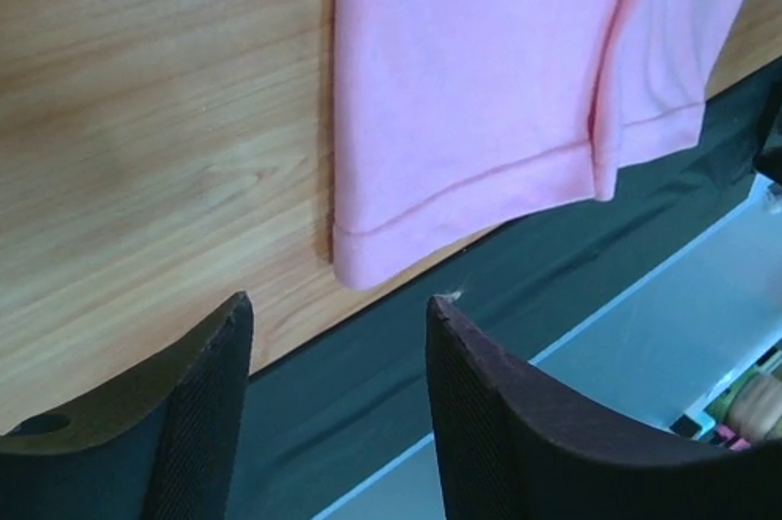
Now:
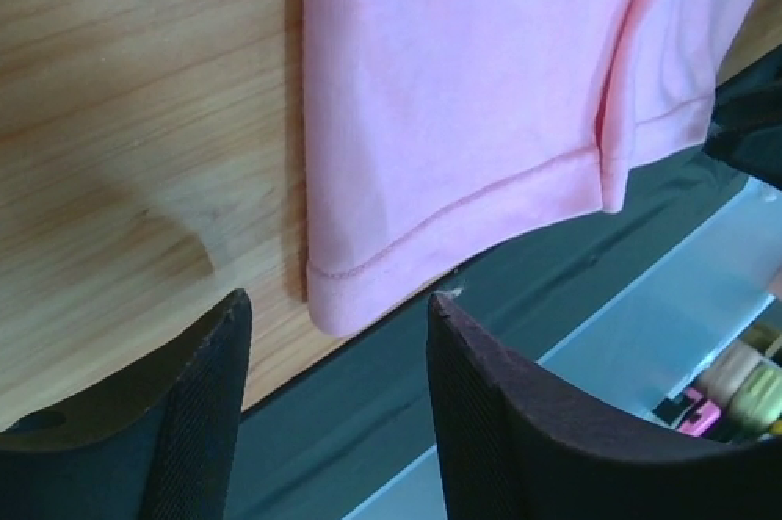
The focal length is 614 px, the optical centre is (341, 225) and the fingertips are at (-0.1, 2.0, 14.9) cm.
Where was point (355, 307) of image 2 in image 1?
[374, 264]
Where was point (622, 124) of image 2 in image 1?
[610, 121]
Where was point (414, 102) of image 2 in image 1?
[424, 91]
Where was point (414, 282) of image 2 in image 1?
[426, 248]
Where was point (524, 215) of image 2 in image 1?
[524, 198]
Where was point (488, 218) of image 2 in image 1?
[491, 198]
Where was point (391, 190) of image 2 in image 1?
[403, 166]
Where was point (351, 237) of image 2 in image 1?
[371, 202]
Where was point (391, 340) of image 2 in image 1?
[405, 309]
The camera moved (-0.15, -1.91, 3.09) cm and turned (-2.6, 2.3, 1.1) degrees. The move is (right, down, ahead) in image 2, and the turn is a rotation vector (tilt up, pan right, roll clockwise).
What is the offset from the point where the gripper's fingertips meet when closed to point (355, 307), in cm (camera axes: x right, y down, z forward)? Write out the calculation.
Match in image 1: (374, 264)
Lens distortion: small
With the camera's turn undone = (374, 264) rotated by (2.6, -2.3, -1.1) degrees = (350, 236)
Shift in y = 236 - 307 = -71 px
Pixels from centre = 236 - 225 = 11 px
Depth = (focal length * move down - pixels from centre * move ahead) / shift = (614 * (-1.91) - 11 * 3.09) / (-71) = (-1172.74 - 33.99) / (-71) = -1206.73 / (-71) = 17.0 cm
Right of the camera = (x - centre x) * depth / focal length = (355 - 341) * 17.0 / 614 = 0.4 cm
Down from the camera = (y - centre y) * depth / focal length = (307 - 225) * 17.0 / 614 = 2.3 cm
From the fingertips = (right, down, depth) - fingertips = (0.4, 2.3, 17.0) - (-0.1, 2.0, 14.9) = (0.5, 0.3, 2.1) cm
Between the fingers? maybe
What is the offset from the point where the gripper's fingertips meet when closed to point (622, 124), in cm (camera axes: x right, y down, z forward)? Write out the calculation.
Match in image 1: (610, 121)
Lens distortion: small
With the camera's turn undone = (610, 121) rotated by (2.6, -2.3, -1.1) degrees = (581, 89)
Shift in x = 581 - 622 = -41 px
Pixels from centre = 581 - 341 = 240 px
Depth = (focal length * move right - pixels from centre * move ahead) / shift = (614 * (-0.15) - 240 * 3.09) / (-41) = (-92.1 - 741.6) / (-41) = -833.7 / (-41) = 20.3 cm
Right of the camera = (x - centre x) * depth / focal length = (622 - 341) * 20.3 / 614 = 9.3 cm
Down from the camera = (y - centre y) * depth / focal length = (124 - 225) * 20.3 / 614 = -3.3 cm
From the fingertips = (right, down, depth) - fingertips = (9.3, -3.3, 20.3) - (-0.1, 2.0, 14.9) = (9.4, -5.3, 5.4) cm
Between the fingers? no
